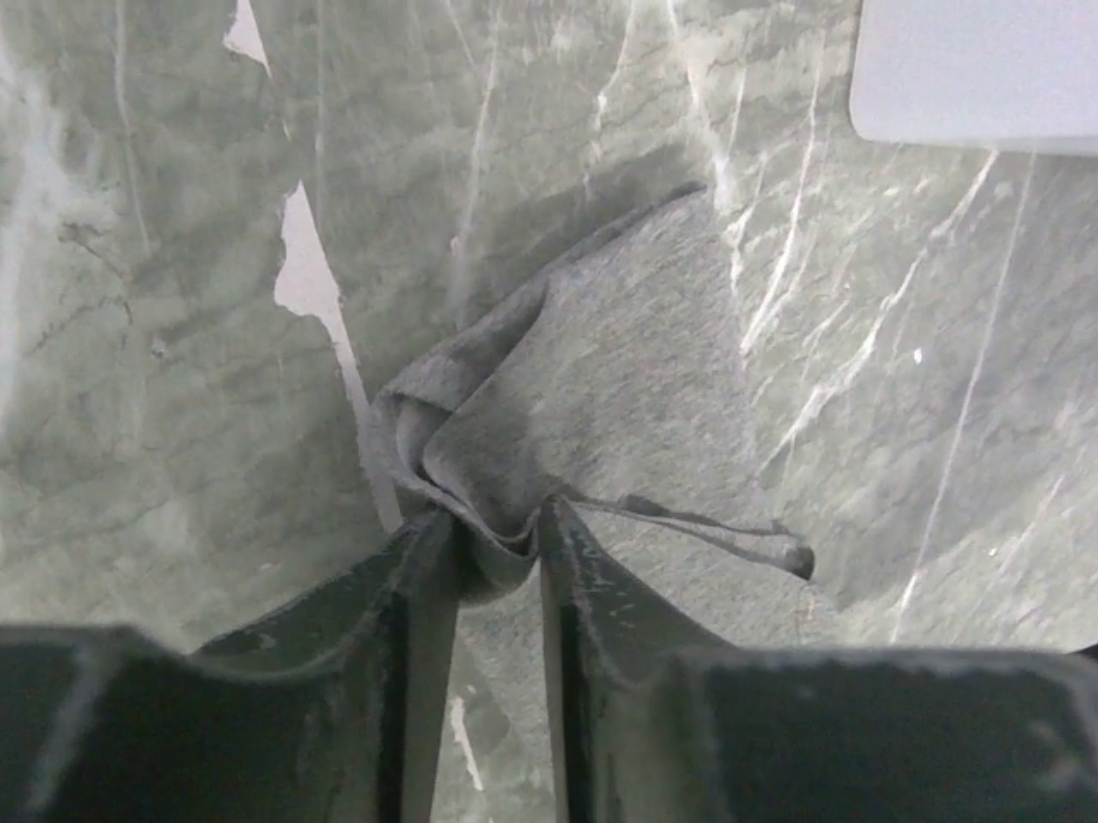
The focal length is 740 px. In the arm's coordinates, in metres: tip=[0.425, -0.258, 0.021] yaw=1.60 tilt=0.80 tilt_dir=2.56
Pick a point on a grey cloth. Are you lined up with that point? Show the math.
Grey cloth: at (580, 402)
Going straight down, the gripper lands at: (487, 497)
Error right in the image ≈ 0.022 m
Error up in the image ≈ 0.018 m
Image right, in the arm's axes = (cos(yaw), sin(yaw)) = (cos(1.60), sin(1.60)) = (-0.029, 1.000)
Image up, in the arm's axes = (-sin(yaw), cos(yaw)) = (-1.000, -0.029)
Move = error right × image right + error up × image up = 0.022 × (-0.029, 1.000) + 0.018 × (-1.000, -0.029) = (-0.019, 0.021) m
Target = tip + move = (0.425, -0.258) + (-0.019, 0.021) = (0.406, -0.237) m
Distance to move = √((-0.019)² + 0.021²) = 0.028 m
Lined up (within 0.02 m)? 0.028 ≥ 0.02, so no
